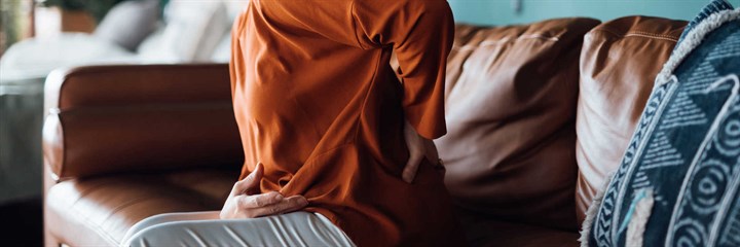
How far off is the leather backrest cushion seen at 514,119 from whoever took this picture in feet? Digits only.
8.8
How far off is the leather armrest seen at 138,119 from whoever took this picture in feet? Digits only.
10.2
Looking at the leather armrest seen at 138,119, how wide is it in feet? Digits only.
0.9
